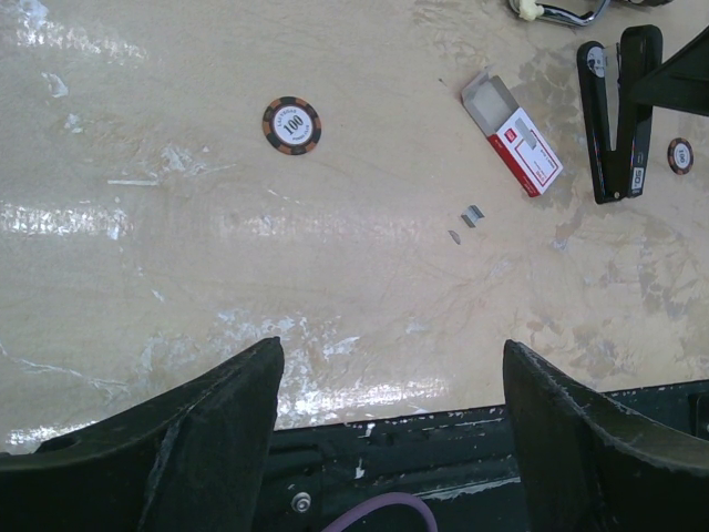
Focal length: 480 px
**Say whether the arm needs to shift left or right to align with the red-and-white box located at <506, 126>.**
right

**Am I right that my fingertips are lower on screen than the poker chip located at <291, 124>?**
yes

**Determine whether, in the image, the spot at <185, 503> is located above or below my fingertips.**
below

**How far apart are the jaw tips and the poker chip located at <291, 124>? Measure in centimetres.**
23.1 centimetres

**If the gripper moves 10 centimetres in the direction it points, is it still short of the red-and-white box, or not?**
yes

